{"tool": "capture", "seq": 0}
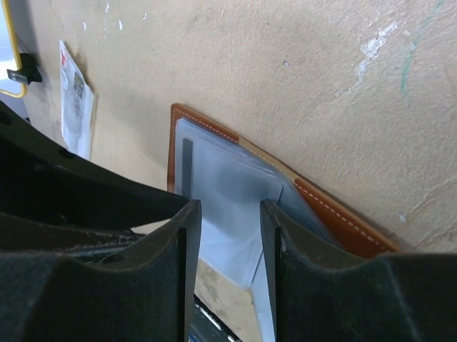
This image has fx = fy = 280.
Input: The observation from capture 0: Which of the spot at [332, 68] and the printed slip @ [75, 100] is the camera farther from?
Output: the printed slip @ [75, 100]
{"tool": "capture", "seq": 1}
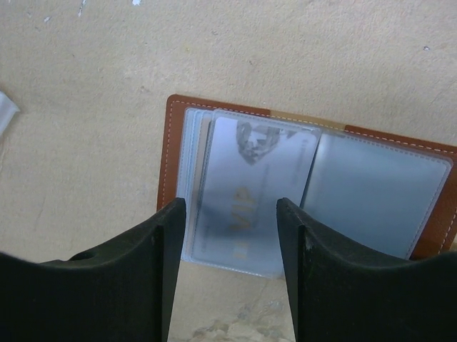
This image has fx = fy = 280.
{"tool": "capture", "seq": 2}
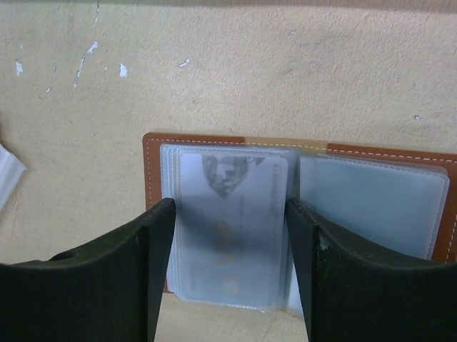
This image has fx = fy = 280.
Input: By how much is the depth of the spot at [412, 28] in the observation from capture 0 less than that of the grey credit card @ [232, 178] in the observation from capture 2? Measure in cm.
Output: 5.4 cm
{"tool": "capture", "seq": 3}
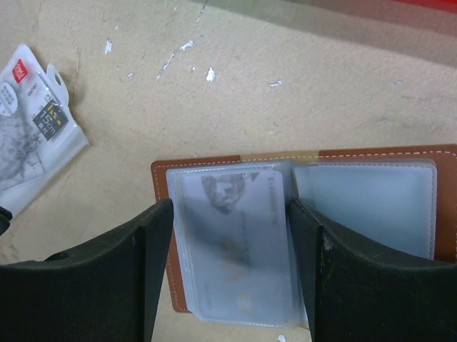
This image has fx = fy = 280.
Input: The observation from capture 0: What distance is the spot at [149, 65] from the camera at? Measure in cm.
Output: approx. 20.0 cm
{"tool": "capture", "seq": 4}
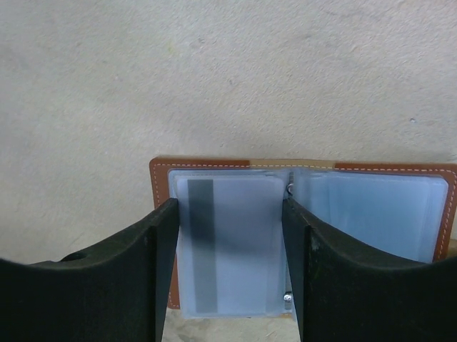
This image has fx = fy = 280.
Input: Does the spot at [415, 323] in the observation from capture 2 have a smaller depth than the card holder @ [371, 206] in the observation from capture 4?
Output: yes
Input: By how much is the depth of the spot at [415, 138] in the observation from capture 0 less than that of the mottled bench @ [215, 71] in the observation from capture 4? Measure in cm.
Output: 4.5 cm
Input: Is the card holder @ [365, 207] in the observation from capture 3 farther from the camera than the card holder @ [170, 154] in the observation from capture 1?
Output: no
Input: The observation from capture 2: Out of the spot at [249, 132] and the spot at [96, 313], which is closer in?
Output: the spot at [96, 313]
